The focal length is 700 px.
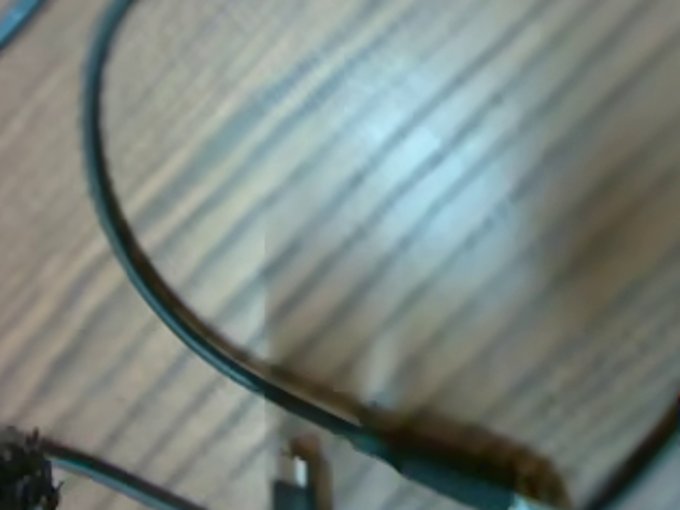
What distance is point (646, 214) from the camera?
5.58 inches

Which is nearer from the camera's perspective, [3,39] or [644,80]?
[644,80]

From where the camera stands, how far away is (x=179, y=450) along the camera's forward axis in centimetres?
17.7

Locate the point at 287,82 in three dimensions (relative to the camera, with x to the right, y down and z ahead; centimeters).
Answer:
(-1.2, -3.9, 16.0)

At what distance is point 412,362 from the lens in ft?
0.521

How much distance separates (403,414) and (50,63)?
120mm

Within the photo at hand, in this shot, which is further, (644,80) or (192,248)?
(192,248)

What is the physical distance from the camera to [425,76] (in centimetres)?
15.1

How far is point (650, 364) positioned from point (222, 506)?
0.349 feet

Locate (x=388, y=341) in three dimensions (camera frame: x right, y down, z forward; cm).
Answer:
(1.1, 1.9, 16.0)

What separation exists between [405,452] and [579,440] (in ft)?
0.125

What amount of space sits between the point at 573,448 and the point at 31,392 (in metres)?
0.135

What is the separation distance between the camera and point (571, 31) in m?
0.142

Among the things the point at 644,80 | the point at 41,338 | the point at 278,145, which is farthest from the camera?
the point at 41,338

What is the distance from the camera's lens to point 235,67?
162 mm

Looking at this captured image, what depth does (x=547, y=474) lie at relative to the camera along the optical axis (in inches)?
6.03

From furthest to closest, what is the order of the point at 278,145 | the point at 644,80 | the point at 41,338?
the point at 41,338
the point at 278,145
the point at 644,80

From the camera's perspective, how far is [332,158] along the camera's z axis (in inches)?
6.25

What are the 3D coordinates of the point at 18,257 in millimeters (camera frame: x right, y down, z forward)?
(-81, 0, 184)

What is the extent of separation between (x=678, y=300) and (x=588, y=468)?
42 mm

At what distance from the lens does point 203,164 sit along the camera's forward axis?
16.7cm

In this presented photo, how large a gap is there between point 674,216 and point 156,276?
12.0cm

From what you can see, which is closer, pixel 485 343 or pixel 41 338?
pixel 485 343
